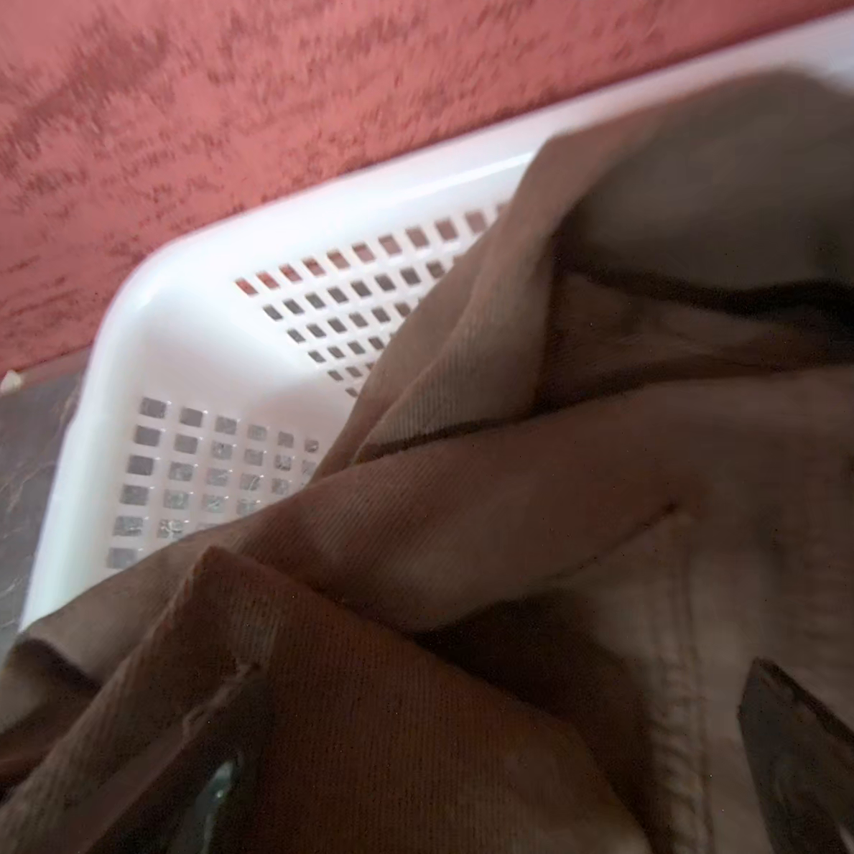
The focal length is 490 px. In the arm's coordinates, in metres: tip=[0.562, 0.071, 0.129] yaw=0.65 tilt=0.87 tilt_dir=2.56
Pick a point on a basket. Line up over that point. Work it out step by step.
Basket: at (254, 318)
Spot straight below the gripper: (597, 647)
Error right in the image ~ -0.110 m
Error up in the image ~ 0.116 m
Image right, in the arm's axes = (cos(yaw), sin(yaw)) = (cos(0.65), sin(0.65)) = (0.796, 0.605)
Image up, in the arm's axes = (-sin(yaw), cos(yaw)) = (-0.605, 0.796)
Move = error right * image right + error up * image up = -0.110 * (0.796, 0.605) + 0.116 * (-0.605, 0.796) = (-0.158, 0.026) m
Target = tip + move = (0.562, 0.071) + (-0.158, 0.026) = (0.404, 0.097) m
Distance to move = sqrt((-0.158)**2 + 0.026**2) = 0.160 m
Already lined up (within 0.02 m)? 0.160 >= 0.02, so no
